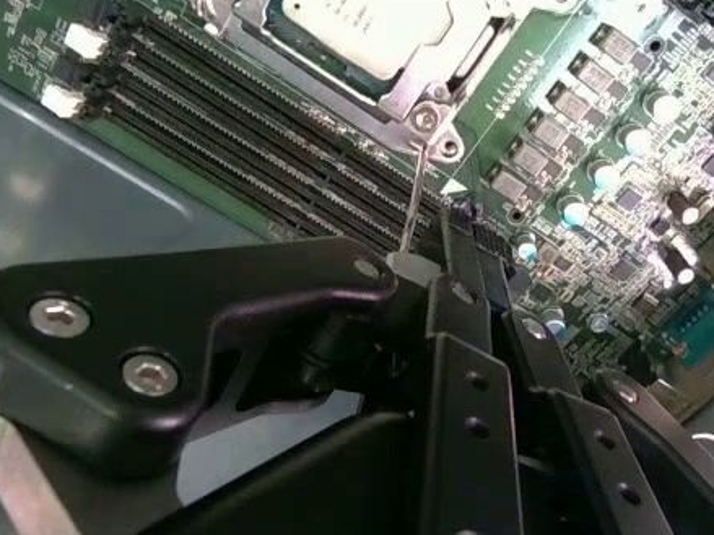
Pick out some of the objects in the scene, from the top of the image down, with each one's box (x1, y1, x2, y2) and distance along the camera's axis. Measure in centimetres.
- black memory slot: [137, 18, 441, 218], 19.3 cm
- black memory slot: [133, 54, 407, 231], 21.0 cm
- black memory slot: [114, 73, 398, 252], 20.9 cm
- black memory slot: [104, 99, 338, 236], 20.4 cm

